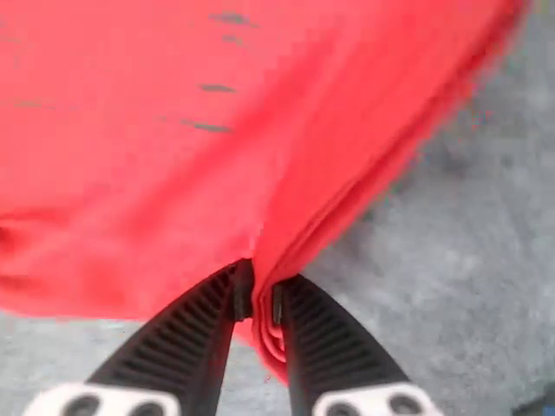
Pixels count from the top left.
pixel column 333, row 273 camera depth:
170 mm.
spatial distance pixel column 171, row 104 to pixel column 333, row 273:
95 mm.
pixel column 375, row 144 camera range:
134 mm.
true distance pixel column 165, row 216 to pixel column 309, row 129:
63 mm.
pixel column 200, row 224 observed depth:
150 mm.
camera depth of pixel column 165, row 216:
149 mm.
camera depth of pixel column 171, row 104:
143 mm.
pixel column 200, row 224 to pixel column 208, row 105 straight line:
44 mm.
